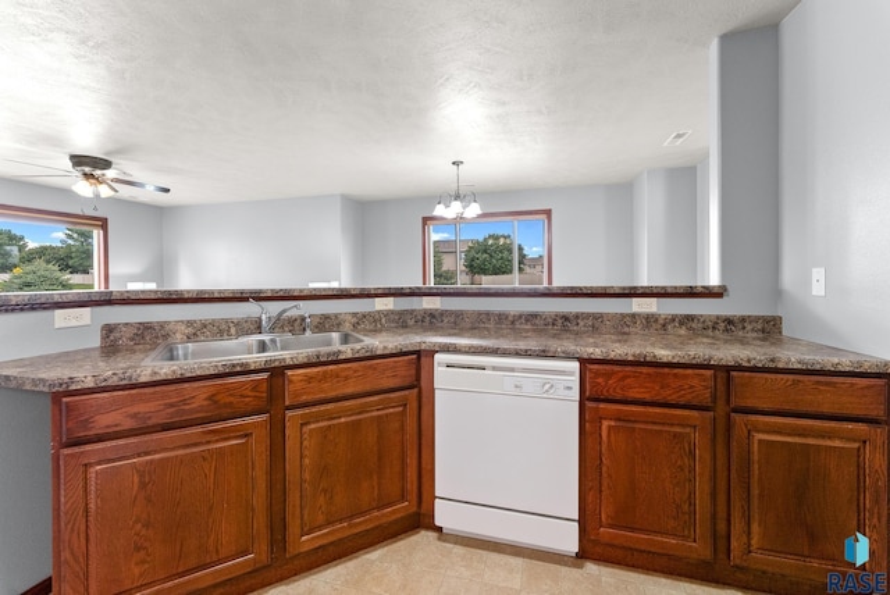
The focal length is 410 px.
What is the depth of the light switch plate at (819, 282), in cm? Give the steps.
Opposite edges: (818, 267), (818, 296)
True size ≈ 12.0 cm
Size in the image = 296 - 267 = 29 px
Depth = focal length · true size / size in the image = 410 · 12.0 / 29 = 169.7 cm
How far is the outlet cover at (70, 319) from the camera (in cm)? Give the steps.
Opposite edges: (53, 319), (91, 316)
True size ≈ 15.2 cm
Size in the image = √((91 - 53)² + (319 - 316)²) = 38 px
Depth = focal length · true size / size in the image = 410 · 15.2 / 38 = 164.0 cm
